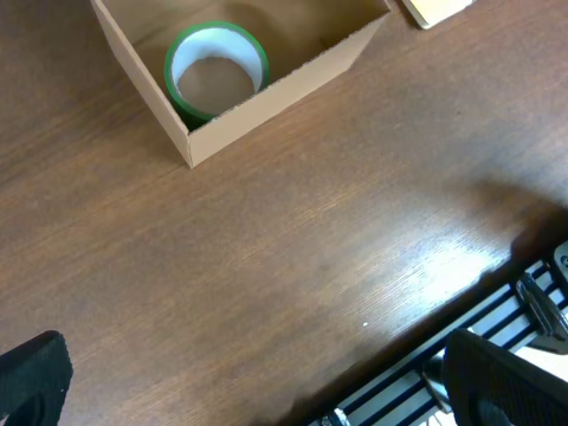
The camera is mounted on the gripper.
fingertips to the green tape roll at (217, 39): 32 cm.
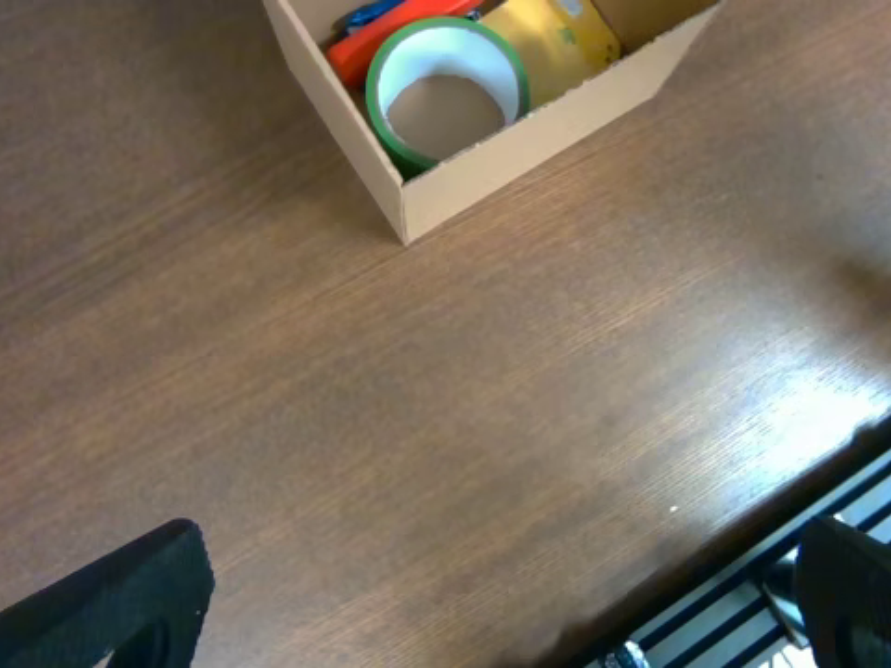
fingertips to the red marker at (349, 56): 32 cm.
